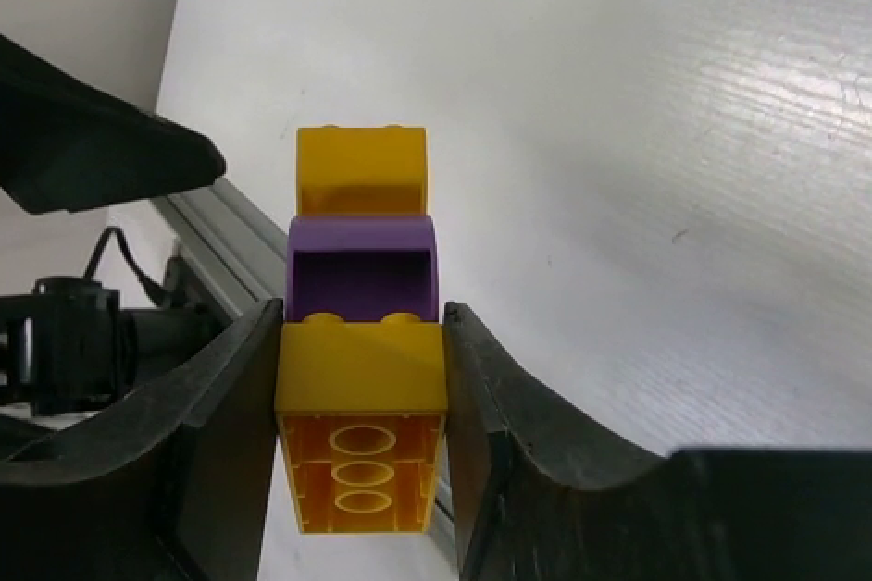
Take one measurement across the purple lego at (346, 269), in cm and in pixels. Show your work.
True size ~ 3.2 cm
Edge pixels: (287, 269), (436, 269)
Size in the image = 436 - 287 = 149 px
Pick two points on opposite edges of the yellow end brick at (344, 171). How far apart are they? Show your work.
True size ~ 3.1 cm
Edge pixels: (297, 171), (426, 171)
Size in the image = 426 - 297 = 129 px
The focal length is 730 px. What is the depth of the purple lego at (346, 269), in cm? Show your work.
Depth = focal length * true size / size in the image = 730 * 3.2 / 149 = 15.7 cm
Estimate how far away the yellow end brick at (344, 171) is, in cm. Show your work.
Depth = focal length * true size / size in the image = 730 * 3.1 / 129 = 17.5 cm
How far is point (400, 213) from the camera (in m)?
0.176
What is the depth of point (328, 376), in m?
0.135
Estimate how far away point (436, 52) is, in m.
0.361
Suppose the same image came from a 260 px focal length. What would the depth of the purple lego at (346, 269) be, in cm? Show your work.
Depth = focal length * true size / size in the image = 260 * 3.2 / 149 = 5.6 cm
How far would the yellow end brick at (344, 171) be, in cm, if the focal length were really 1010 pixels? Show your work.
Depth = focal length * true size / size in the image = 1010 * 3.1 / 129 = 24.3 cm
